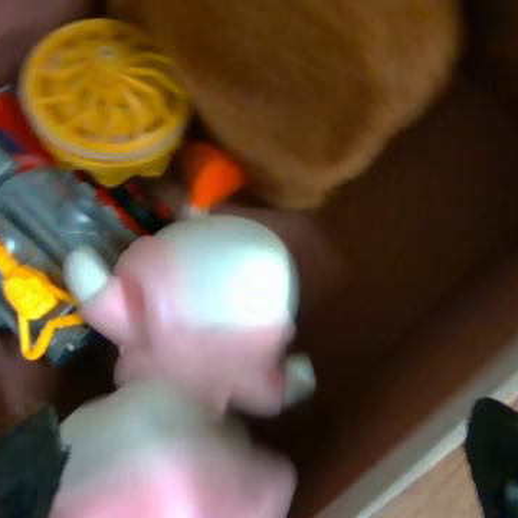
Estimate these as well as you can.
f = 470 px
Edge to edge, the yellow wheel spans five centimetres.
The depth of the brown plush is thirteen centimetres.
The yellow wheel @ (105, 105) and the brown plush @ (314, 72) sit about seven centimetres from each other.
